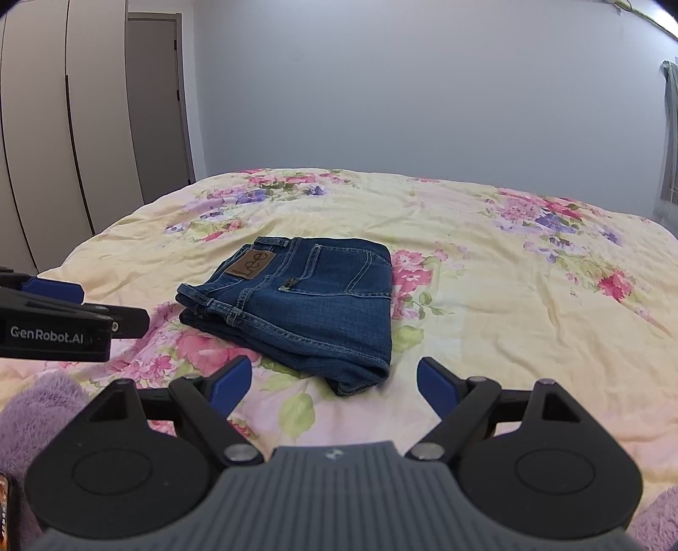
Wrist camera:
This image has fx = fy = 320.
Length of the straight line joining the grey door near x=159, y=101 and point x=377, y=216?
258 cm.
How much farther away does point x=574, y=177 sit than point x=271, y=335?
118 cm.
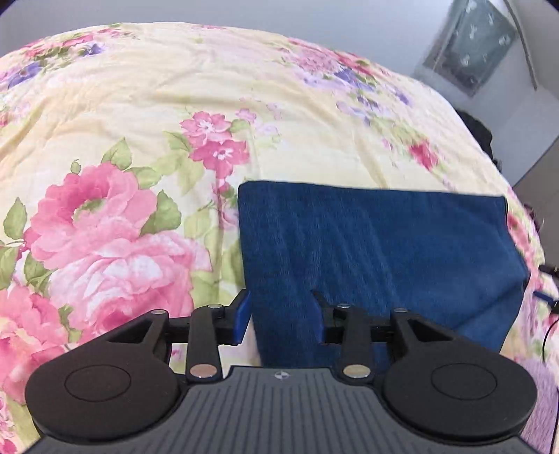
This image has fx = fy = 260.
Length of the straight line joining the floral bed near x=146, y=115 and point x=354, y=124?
33 cm.
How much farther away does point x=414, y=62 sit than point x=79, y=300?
149 cm.
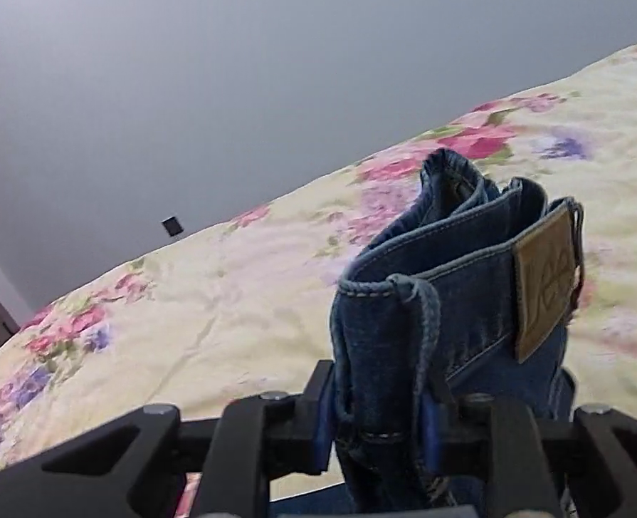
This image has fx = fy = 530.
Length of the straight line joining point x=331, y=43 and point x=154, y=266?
120 cm.
